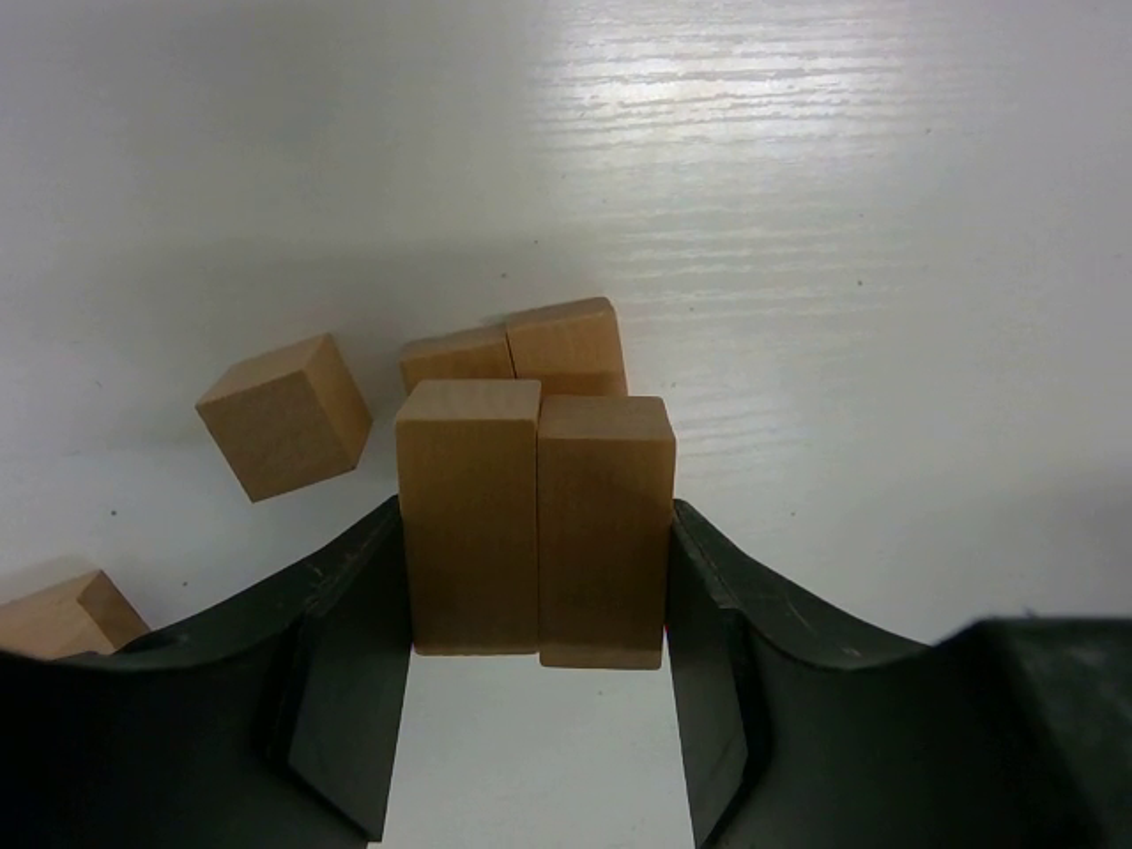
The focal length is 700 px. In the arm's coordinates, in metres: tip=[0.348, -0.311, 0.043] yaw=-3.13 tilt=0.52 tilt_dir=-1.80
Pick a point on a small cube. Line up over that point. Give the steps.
Small cube: pixel (469, 354)
Where the gripper would land: (541, 511)
Error right in the image ≈ -0.014 m
Error up in the image ≈ 0.030 m
Image right, in the arm's axes = (cos(yaw), sin(yaw)) = (cos(-3.13), sin(-3.13)) = (-1.000, -0.012)
Image up, in the arm's axes = (-sin(yaw), cos(yaw)) = (0.012, -1.000)
Move = error right · image right + error up · image up = -0.014 · (-1.000, -0.012) + 0.030 · (0.012, -1.000) = (0.014, -0.030) m
Goal = tip + move = (0.348, -0.311) + (0.014, -0.030) = (0.362, -0.341) m
Distance to move = √(0.014² + (-0.030)²) = 0.033 m
Lined up before the move (within 0.02 m)? 0.033 ≥ 0.02, so no
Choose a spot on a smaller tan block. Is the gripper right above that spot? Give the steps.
Smaller tan block: pixel (568, 344)
Where the gripper would land: (541, 511)
Error right in the image ≈ 0.008 m
Error up in the image ≈ 0.032 m
Image right, in the arm's axes = (cos(yaw), sin(yaw)) = (cos(-3.13), sin(-3.13)) = (-1.000, -0.012)
Image up, in the arm's axes = (-sin(yaw), cos(yaw)) = (0.012, -1.000)
Move = error right · image right + error up · image up = 0.008 · (-1.000, -0.012) + 0.032 · (0.012, -1.000) = (-0.008, -0.032) m
Goal = tip + move = (0.348, -0.311) + (-0.008, -0.032) = (0.340, -0.343) m
Distance to move = √((-0.008)² + (-0.032)²) = 0.033 m
Lined up (within 0.02 m)? 0.033 ≥ 0.02, so no
